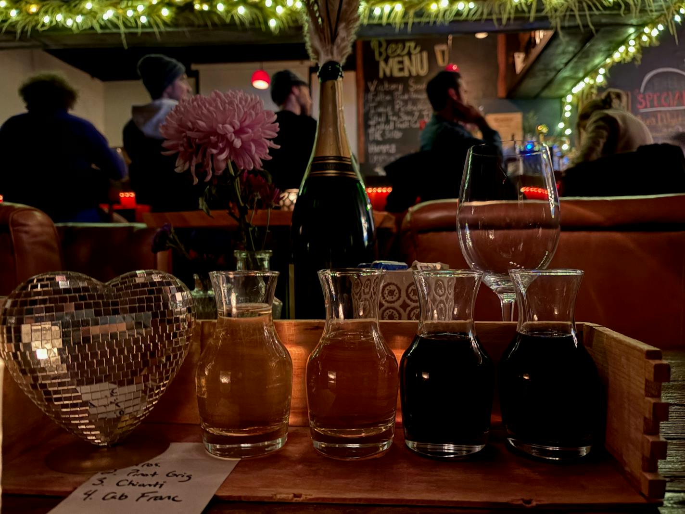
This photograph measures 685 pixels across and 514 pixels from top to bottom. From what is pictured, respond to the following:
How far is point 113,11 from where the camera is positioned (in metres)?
2.79

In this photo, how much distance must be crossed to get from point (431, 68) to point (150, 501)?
15.6 feet

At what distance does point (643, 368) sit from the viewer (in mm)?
388

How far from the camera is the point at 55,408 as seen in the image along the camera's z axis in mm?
442

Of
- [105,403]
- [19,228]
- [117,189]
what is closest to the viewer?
[105,403]

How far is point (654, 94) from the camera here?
431 centimetres

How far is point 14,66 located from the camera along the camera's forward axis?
492 cm

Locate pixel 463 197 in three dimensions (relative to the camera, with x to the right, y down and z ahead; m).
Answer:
(0.15, -0.07, 0.60)

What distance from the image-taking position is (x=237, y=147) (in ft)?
2.36

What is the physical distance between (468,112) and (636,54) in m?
2.36

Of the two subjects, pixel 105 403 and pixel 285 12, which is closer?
pixel 105 403

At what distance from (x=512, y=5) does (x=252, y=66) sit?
3.35 meters

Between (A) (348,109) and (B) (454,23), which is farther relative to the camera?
(A) (348,109)

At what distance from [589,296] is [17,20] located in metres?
3.30

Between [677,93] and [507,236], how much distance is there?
4.75 meters

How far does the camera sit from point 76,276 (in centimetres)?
47

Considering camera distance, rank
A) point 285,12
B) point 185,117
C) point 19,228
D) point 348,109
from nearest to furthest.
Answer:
point 185,117
point 19,228
point 285,12
point 348,109

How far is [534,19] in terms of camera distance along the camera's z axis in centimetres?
295

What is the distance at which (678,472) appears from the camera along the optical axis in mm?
406

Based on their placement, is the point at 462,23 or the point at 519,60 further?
the point at 519,60

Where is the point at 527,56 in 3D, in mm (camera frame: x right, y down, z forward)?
(1607, -1745, 4305)

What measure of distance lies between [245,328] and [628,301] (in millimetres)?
1277

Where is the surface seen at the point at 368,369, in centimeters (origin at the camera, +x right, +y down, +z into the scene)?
(2, 10, 45)
